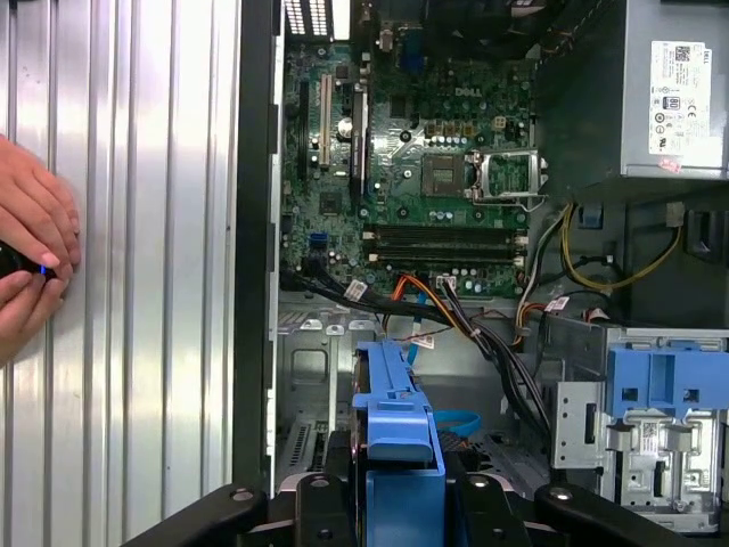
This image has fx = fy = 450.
viewer distance to point (139, 234): 45.6 centimeters
camera-to-point (394, 100) distance: 44.2 centimeters
3D distance between point (394, 100) and point (719, 214): 28.5 centimeters
farther of point (123, 135) and point (247, 360): Point (123, 135)
estimated depth of point (631, 445): 30.9 centimeters
dist point (139, 234) to point (631, 445): 46.5 centimeters
closest between point (719, 214) and point (321, 410): Point (719, 214)
